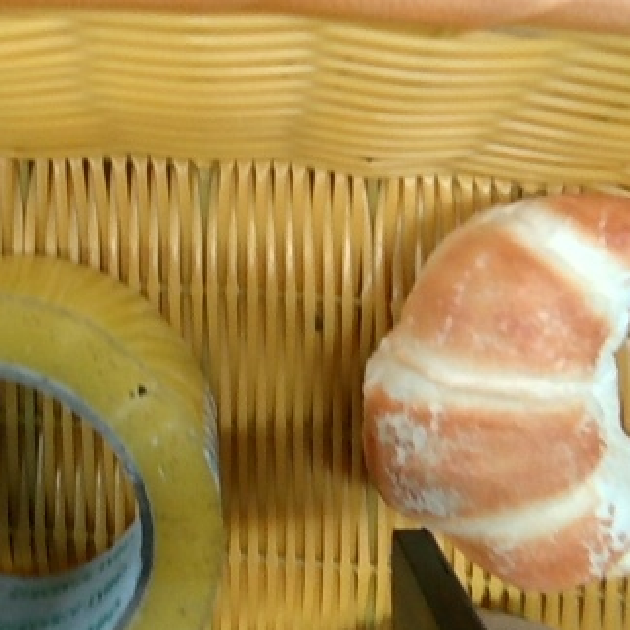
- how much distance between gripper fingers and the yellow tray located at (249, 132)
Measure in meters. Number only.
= 0.094
